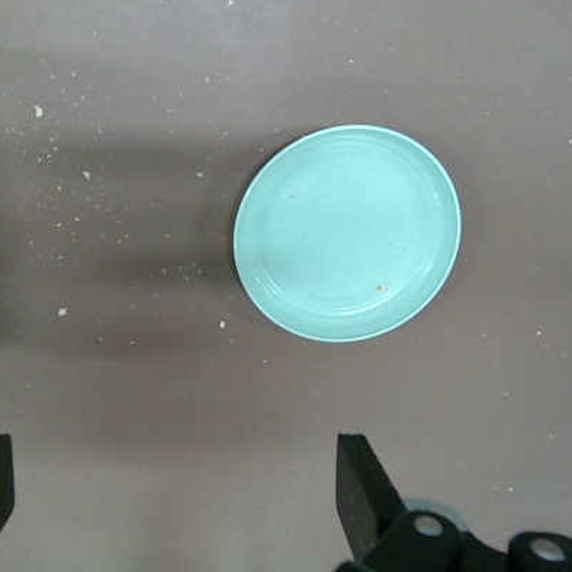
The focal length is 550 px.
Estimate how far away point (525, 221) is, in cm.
50.0
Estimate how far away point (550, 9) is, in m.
0.443
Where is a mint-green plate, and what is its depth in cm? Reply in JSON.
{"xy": [350, 218], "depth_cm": 49.0}
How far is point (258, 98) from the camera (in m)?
0.460
